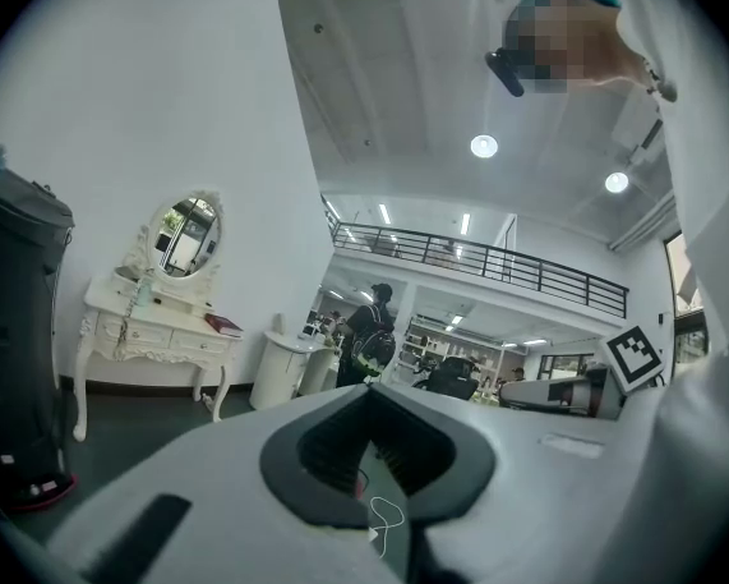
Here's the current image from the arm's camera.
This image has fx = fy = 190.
Prompt: Depth reading at the spot at <240, 252> in m? Tell me briefly.
Response: 1.43 m, roughly.

Prompt: How far is the spot at <510, 215> from me, looking through this camera in m? Tell me briefly.
Response: Roughly 4.30 m.

Prompt: Report the depth value at the spot at <296, 201>. Use m. Tell me briefly.
Response: Approximately 1.84 m.

Prompt: Which one's further back, the spot at <433, 317> or the spot at <461, 248>? Tell me briefly.
Response: The spot at <433, 317>, I'd say.

